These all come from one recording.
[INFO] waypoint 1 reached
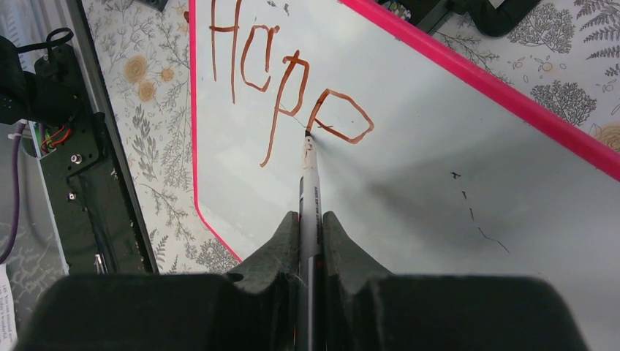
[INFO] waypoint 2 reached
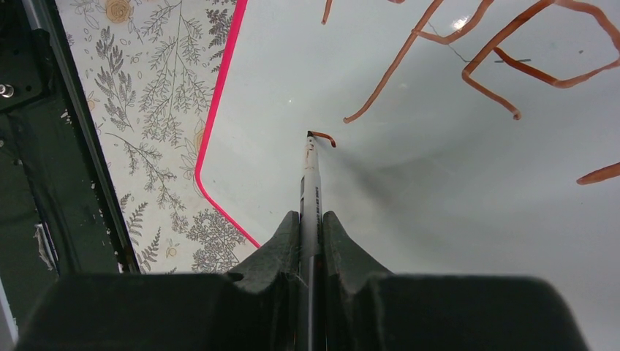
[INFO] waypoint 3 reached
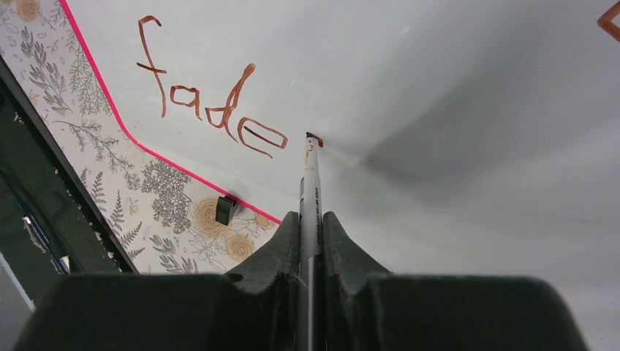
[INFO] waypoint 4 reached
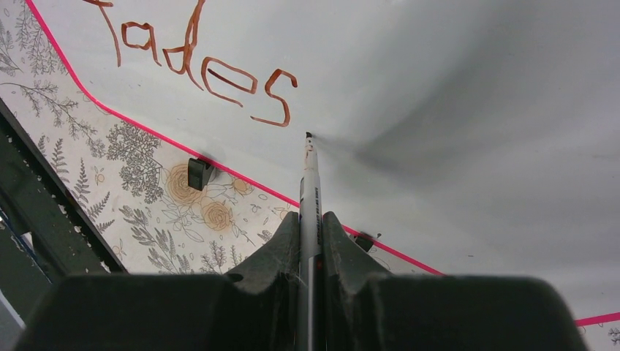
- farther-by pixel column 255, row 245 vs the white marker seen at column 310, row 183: 14.2 cm
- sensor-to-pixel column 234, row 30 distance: 15.3 cm
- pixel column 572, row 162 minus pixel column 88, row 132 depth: -17.0 cm
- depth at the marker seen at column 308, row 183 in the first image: 15.0 cm
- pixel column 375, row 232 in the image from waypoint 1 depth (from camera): 18.5 cm
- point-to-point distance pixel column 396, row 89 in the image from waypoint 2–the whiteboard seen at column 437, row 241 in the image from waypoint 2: 8.8 cm
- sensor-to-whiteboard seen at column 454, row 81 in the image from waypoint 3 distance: 13.9 cm
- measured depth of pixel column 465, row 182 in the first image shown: 13.3 cm
